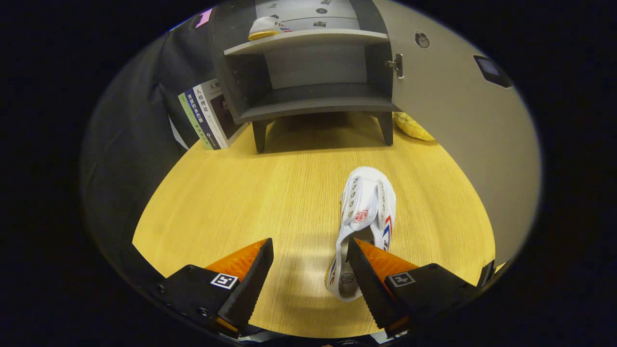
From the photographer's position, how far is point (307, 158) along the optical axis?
356mm

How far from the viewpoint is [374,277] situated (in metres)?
0.077

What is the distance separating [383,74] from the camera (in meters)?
0.278

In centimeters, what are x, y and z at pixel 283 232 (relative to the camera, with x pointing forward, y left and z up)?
(24.0, 4.7, -9.8)

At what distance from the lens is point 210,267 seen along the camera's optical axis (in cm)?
7.8

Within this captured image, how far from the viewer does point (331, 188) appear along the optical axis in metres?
0.290

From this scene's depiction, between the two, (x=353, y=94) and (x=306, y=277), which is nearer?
(x=306, y=277)

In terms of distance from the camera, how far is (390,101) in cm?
28.0

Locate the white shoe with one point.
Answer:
(365, 217)

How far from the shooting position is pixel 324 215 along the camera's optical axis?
0.253 meters

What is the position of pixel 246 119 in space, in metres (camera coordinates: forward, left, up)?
(0.279, 0.133, 0.139)

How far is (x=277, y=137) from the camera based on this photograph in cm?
43.6

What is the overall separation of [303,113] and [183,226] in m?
0.382

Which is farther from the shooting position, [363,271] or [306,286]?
[306,286]

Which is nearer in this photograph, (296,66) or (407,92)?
(407,92)

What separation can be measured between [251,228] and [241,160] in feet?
0.710

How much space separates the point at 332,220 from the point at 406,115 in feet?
1.211

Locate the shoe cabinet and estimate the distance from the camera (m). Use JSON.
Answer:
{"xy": [308, 77], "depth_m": 0.432}

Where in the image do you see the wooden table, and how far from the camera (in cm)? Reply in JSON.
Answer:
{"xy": [232, 202], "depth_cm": 28.8}

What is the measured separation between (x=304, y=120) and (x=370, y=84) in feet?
0.893
